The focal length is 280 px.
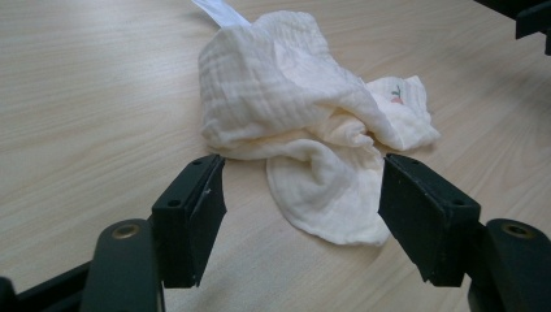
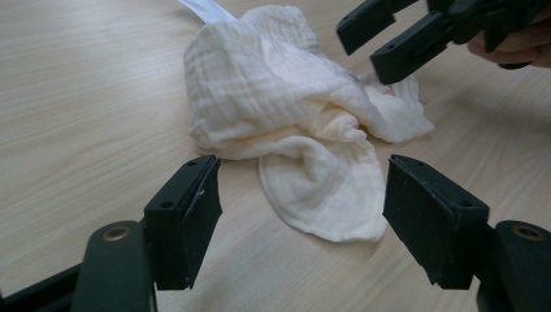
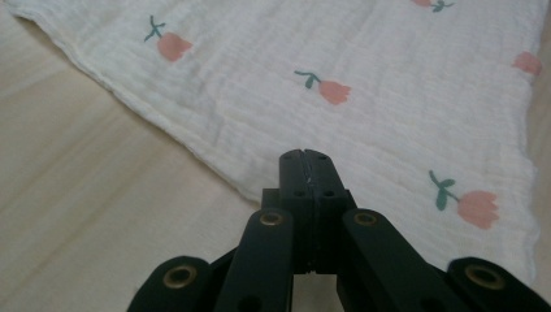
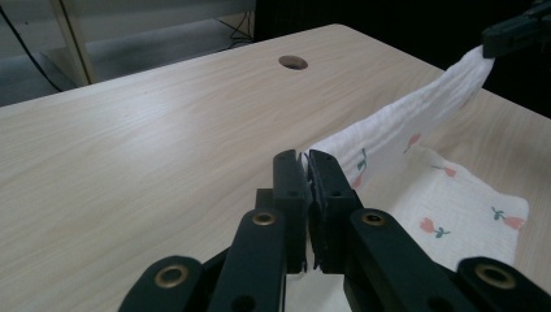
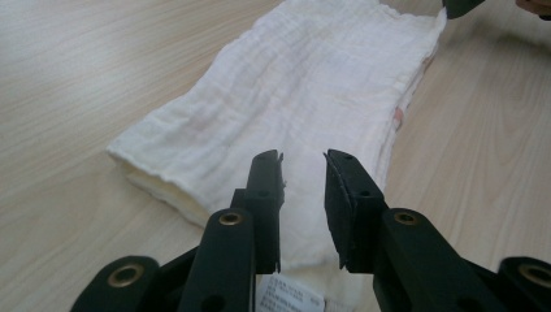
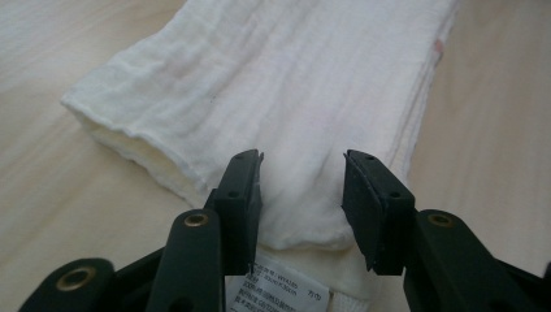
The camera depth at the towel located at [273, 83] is 12.2 centimeters.
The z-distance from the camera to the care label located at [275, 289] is 8.0 centimeters.
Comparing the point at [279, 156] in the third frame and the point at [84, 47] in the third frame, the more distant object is the point at [84, 47] in the third frame.
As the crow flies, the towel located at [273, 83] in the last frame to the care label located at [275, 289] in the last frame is 8.1 centimeters.
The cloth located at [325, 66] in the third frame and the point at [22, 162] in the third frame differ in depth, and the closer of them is the point at [22, 162] in the third frame.
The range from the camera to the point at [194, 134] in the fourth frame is 30.3 centimeters.
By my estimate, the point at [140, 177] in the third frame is 11.1 centimeters from the camera.
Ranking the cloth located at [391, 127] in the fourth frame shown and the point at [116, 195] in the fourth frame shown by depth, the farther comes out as the point at [116, 195] in the fourth frame shown.
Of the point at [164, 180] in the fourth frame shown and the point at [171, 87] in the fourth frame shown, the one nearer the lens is the point at [164, 180] in the fourth frame shown.
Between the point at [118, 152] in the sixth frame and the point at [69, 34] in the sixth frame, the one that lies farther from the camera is the point at [69, 34] in the sixth frame.
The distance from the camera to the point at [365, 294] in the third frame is 6.3 centimeters.
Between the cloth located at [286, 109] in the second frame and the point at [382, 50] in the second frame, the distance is 6.4 centimeters.
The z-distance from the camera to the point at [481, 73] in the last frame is 15.6 centimeters.
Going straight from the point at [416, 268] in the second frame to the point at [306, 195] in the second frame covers 6.9 centimeters.
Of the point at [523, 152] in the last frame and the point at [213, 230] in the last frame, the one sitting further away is the point at [523, 152] in the last frame.
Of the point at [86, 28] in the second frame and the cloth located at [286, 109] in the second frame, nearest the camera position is the cloth located at [286, 109] in the second frame.
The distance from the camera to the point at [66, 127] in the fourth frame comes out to 28.3 centimeters.
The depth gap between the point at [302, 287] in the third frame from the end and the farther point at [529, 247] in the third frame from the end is 5.6 centimeters.
